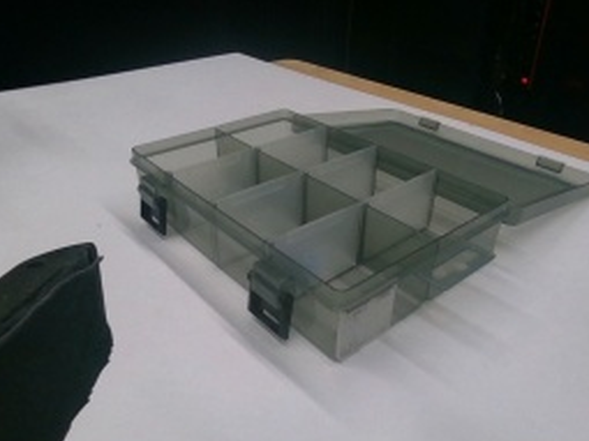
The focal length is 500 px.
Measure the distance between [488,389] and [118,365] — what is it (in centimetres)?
16.0

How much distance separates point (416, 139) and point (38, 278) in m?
0.40

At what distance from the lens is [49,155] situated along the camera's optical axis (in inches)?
16.56

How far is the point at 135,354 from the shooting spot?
228 millimetres

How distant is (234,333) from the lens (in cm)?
24.0

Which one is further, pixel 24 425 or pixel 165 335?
pixel 165 335

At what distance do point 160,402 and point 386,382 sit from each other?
0.312 ft

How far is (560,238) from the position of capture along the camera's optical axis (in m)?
0.32

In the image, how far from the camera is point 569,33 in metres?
1.65

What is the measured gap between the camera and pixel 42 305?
0.07m

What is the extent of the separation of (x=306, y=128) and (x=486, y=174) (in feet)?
0.47

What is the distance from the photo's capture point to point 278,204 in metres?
0.29

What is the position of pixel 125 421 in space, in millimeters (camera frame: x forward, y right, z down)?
(197, -66, 79)

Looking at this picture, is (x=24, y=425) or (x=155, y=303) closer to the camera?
(x=24, y=425)

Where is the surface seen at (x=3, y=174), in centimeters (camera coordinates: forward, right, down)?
(38.8, -22.3, -3.5)

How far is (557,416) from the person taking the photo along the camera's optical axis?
0.20 m

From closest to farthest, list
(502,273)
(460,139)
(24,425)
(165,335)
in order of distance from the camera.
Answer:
1. (24,425)
2. (165,335)
3. (502,273)
4. (460,139)

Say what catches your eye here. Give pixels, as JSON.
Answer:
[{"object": "box", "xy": [336, 213]}]
